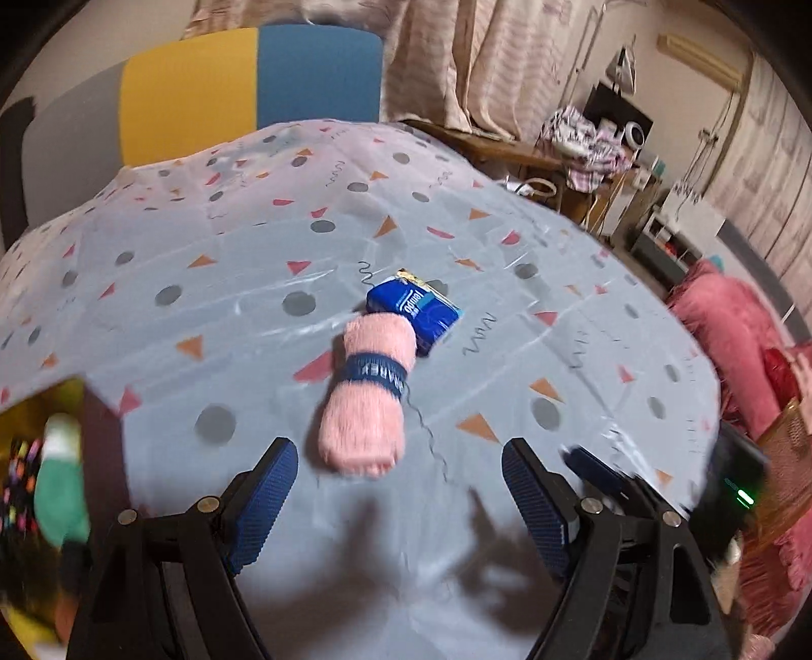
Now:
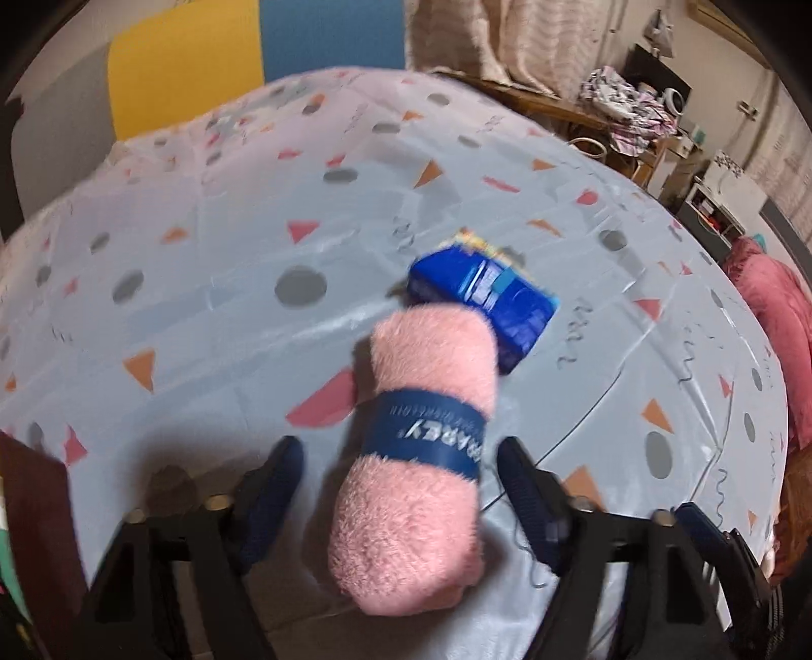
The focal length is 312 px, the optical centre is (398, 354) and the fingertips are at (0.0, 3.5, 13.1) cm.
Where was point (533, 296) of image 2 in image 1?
[444, 309]
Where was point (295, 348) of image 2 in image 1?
[297, 339]
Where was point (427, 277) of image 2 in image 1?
[377, 298]
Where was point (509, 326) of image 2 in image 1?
[426, 325]
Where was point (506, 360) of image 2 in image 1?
[424, 346]
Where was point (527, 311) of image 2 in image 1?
[439, 318]
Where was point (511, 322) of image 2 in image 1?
[427, 323]
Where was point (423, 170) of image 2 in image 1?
[382, 223]
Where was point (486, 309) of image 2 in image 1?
[412, 316]
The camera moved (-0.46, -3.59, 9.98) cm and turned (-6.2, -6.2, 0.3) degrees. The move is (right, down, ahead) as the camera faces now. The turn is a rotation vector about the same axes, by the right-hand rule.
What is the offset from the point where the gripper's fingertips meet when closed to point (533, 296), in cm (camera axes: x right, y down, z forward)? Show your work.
In image 1: (444, 309)
Lens distortion: too large to triangulate
Depth ~ 15.1 cm
Right of the camera ~ 7.0 cm
Down from the camera ~ -3.0 cm
Offset = (right, down, depth) - fingertips = (7.0, -3.0, 15.1) - (0.0, 3.5, 13.1) = (7.0, -6.5, 2.0) cm
Between the fingers? no
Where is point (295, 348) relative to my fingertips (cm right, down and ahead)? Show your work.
In image 1: (297, 339)
Lens distortion: small
Corrected for the turn = (297, 339) rotated by (6.2, 6.2, -0.3) degrees = (332, 306)
Shift in y = 306 - 348 = -42 px
Pixels from centre = 306 - 354 = -48 px
Depth = (focal length * move down - pixels from centre * move ahead) / shift = (312 * (-3.59) - (-48) * 9.98) / (-42) = (-1120.08 - (-479.04)) / (-42) = -641.04 / (-42) = 15.3 cm
Right of the camera ~ -5.3 cm
Down from the camera ~ -0.3 cm
Offset = (right, down, depth) - fingertips = (-5.3, -0.3, 15.3) - (0.0, 3.5, 13.1) = (-5.3, -3.8, 2.2) cm
Between the fingers? no
